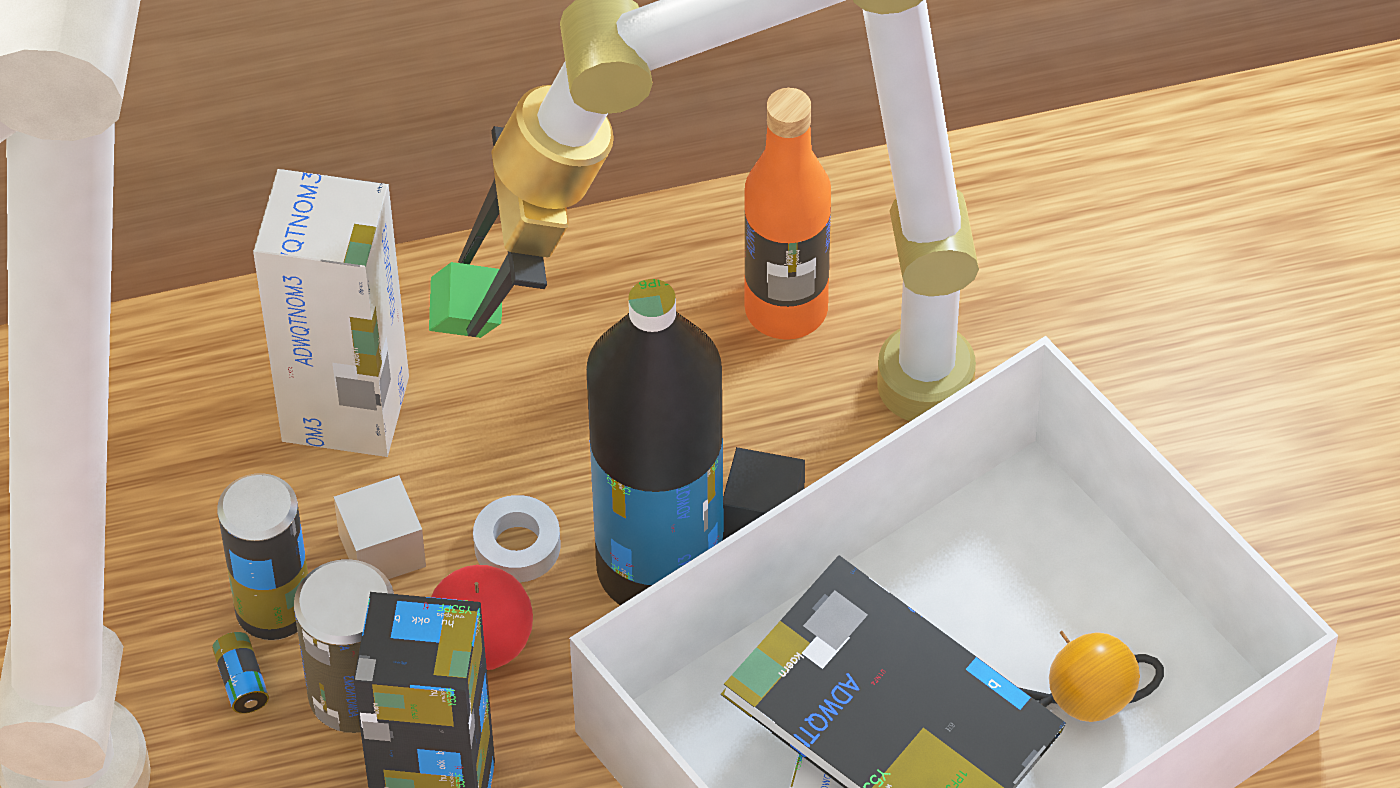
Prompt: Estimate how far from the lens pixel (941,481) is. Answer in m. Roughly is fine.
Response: approximately 3.1 m

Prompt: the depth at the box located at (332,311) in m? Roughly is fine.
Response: approximately 3.0 m

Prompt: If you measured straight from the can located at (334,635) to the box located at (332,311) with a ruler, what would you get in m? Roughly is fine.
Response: approximately 0.2 m

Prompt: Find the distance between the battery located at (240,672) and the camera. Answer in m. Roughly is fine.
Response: approximately 3.0 m

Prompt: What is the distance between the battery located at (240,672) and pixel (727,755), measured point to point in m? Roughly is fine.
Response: approximately 0.3 m

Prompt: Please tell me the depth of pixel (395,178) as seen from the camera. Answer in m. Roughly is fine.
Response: approximately 3.3 m

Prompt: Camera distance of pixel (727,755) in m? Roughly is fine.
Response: approximately 3.0 m

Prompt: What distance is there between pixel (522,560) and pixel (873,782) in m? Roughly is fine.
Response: approximately 0.3 m

